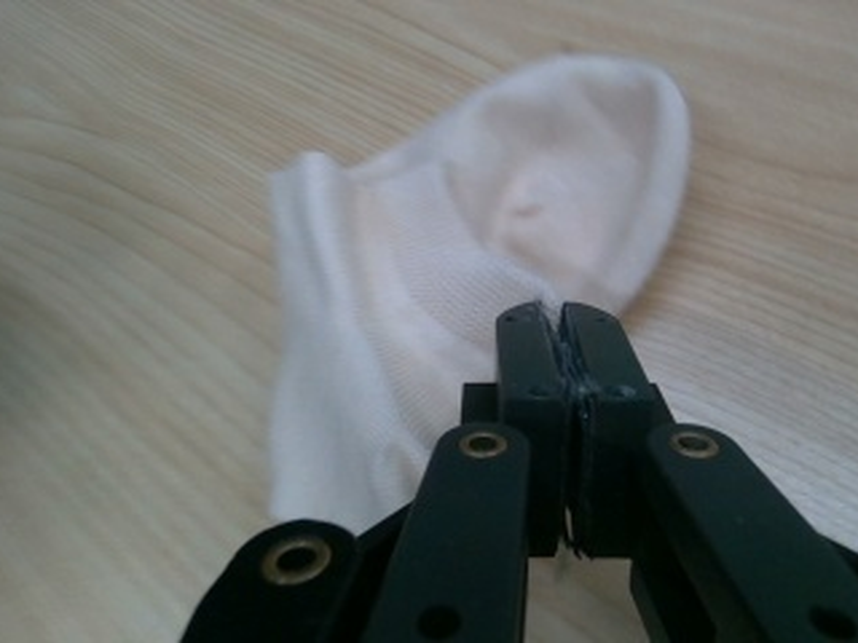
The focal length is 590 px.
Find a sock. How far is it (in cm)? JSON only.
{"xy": [513, 210], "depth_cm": 13.0}
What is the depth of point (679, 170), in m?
0.136
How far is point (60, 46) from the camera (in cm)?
22.7
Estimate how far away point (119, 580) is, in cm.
13.2
